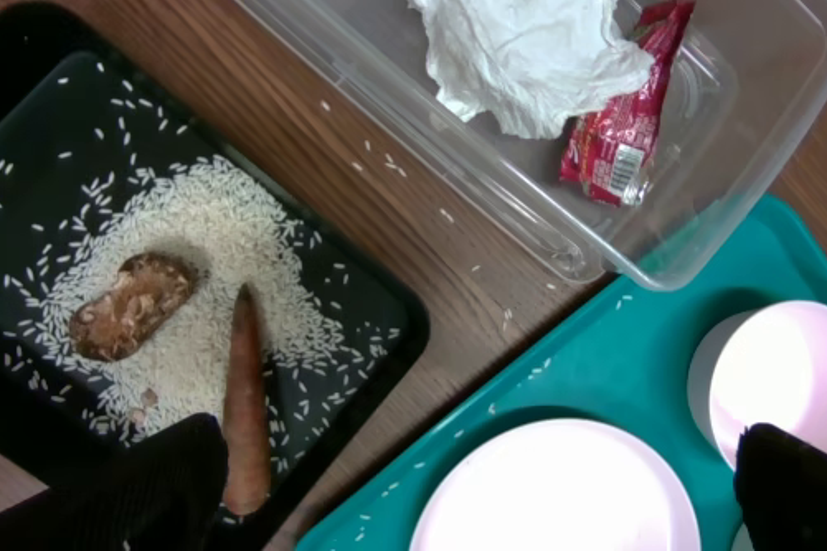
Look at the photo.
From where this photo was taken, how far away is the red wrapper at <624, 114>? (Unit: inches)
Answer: roughly 13.0 in
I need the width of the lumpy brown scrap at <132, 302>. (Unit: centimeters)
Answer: roughly 3.3 cm
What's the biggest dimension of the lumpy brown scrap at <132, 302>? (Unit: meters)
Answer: roughly 0.070 m
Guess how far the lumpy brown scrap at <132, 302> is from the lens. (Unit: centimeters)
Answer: roughly 27.9 cm
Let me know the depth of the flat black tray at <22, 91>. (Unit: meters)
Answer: roughly 0.292 m
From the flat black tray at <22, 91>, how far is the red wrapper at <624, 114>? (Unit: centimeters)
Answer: roughly 34.3 cm
